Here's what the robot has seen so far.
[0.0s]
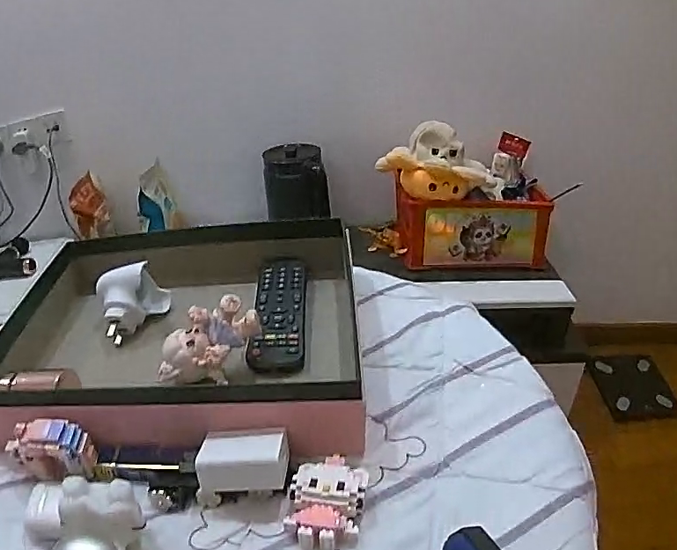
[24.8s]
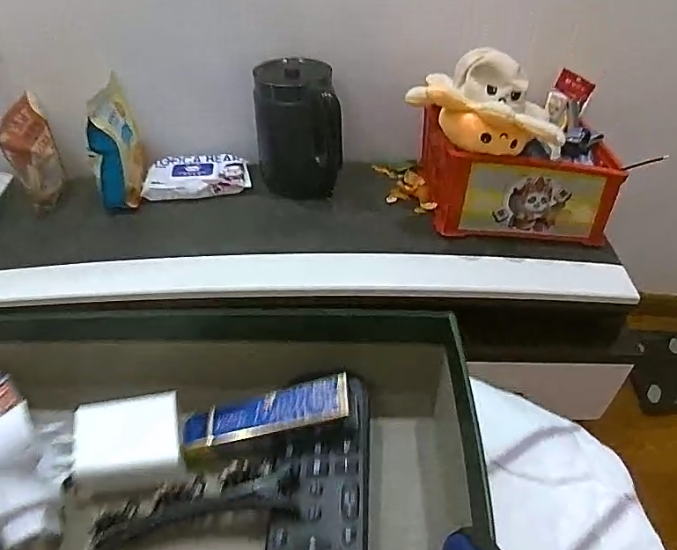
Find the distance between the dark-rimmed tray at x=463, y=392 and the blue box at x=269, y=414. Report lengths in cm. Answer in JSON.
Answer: {"answer_cm": 8.5}
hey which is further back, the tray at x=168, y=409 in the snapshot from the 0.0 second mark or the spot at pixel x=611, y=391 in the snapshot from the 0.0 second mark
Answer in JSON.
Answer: {"answer": "spot at pixel x=611, y=391 in the snapshot from the 0.0 second mark"}
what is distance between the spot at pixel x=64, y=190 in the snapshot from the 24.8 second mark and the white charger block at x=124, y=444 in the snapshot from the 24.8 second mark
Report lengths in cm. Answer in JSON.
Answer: {"answer_cm": 92.5}
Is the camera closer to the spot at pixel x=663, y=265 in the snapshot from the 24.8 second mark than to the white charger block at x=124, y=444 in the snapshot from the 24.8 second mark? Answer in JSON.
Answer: {"answer": false}
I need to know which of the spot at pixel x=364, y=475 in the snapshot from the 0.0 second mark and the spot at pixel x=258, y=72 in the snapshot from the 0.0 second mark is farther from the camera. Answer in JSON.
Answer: {"answer": "spot at pixel x=258, y=72 in the snapshot from the 0.0 second mark"}
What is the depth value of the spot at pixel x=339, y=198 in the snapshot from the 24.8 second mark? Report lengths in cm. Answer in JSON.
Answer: {"answer_cm": 97.2}
